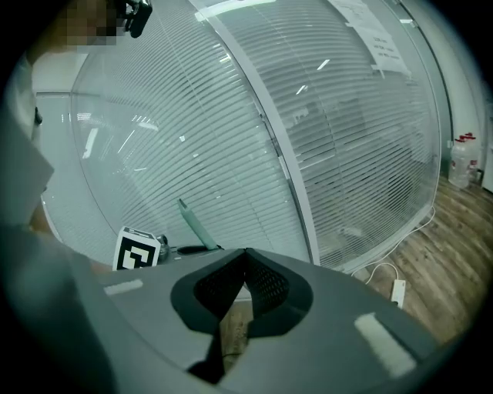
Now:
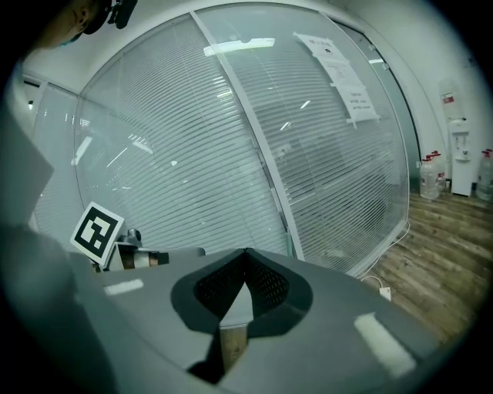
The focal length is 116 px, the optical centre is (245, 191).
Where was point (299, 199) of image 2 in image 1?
[313, 162]
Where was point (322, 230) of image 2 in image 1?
[341, 204]
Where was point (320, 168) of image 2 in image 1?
[342, 121]
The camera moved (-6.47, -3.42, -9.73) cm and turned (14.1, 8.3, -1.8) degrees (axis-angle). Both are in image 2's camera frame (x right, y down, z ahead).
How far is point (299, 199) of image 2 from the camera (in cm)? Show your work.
Same point in image 1: (313, 162)
Lens distortion: too large to triangulate
Estimated depth ≈ 48.1 cm
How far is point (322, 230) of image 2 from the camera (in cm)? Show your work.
Same point in image 1: (341, 204)
Lens distortion: too large to triangulate
Estimated depth ≈ 51.0 cm
